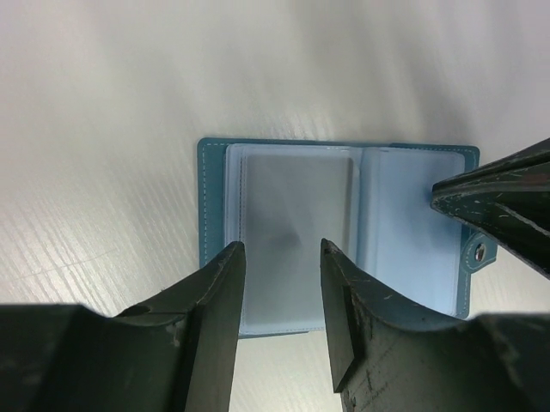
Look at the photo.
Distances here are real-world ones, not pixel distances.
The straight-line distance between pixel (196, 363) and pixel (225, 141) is 11.3cm.
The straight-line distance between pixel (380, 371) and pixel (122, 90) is 15.1cm.
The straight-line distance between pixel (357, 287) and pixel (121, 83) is 13.4cm.
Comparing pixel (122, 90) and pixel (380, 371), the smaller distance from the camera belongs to pixel (380, 371).
